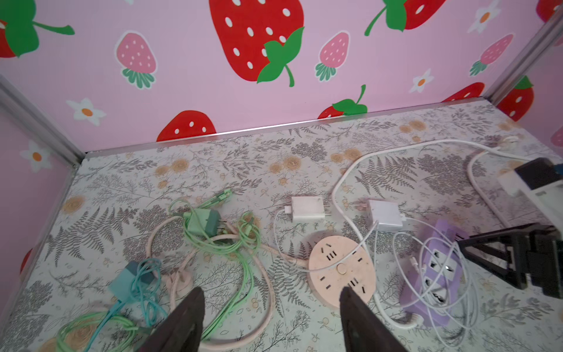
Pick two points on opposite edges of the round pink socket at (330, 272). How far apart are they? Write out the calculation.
True span ≈ 10.4 cm
Edge pixels: (307, 279), (372, 262)
Apparent span = √((372 − 307)² + (279 − 262)²) = 67 px
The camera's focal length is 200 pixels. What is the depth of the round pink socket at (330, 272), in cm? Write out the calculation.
Depth = focal length × true span ÷ apparent span = 200 × 10.4 ÷ 67 = 31.0 cm
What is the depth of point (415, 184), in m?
0.415
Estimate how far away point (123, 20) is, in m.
0.338
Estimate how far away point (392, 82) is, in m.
0.518
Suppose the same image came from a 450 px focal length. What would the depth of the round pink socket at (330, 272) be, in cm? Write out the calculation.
Depth = focal length × true span ÷ apparent span = 450 × 10.4 ÷ 67 = 69.9 cm
